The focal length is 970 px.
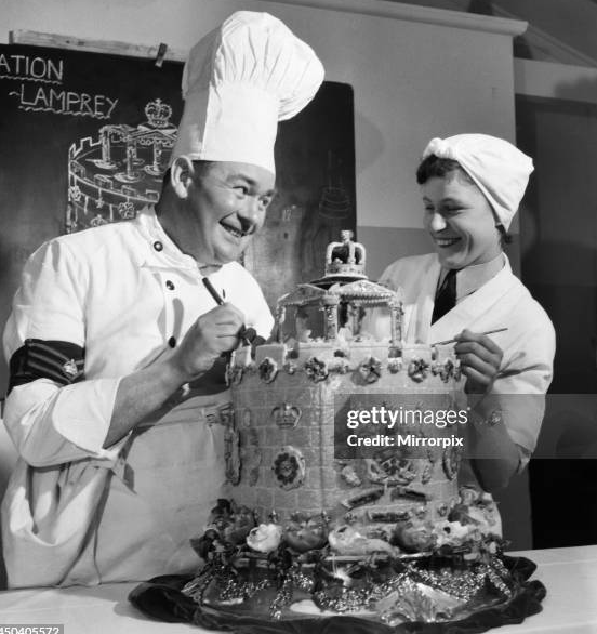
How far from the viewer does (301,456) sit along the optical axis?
61.0 inches

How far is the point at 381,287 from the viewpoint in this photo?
1.66m

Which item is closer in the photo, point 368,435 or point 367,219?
point 368,435

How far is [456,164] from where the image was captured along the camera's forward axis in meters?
2.02

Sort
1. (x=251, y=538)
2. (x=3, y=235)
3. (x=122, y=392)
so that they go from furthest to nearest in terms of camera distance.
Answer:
(x=3, y=235) > (x=122, y=392) > (x=251, y=538)

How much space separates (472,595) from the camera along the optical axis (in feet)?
5.07

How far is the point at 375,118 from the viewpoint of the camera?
2354mm

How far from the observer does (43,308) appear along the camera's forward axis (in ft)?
6.11

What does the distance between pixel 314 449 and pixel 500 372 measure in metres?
0.62

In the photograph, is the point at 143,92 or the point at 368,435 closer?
the point at 368,435

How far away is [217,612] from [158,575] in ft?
1.47

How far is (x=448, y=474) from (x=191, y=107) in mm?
903

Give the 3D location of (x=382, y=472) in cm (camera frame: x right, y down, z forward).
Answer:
(13, 25, 156)

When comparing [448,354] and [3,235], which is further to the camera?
[3,235]

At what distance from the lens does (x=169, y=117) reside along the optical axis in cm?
231

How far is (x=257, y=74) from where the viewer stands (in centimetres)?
195

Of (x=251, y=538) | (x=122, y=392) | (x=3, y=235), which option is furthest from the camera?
(x=3, y=235)

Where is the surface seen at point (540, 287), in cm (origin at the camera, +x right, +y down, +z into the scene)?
(56, -7, 225)

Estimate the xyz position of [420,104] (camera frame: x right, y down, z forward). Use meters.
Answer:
(0.29, -0.51, 2.36)

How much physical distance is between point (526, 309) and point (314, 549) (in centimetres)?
86

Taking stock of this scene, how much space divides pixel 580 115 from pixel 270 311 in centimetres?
92

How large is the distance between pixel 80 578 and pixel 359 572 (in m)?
0.63

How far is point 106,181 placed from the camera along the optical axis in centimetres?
225
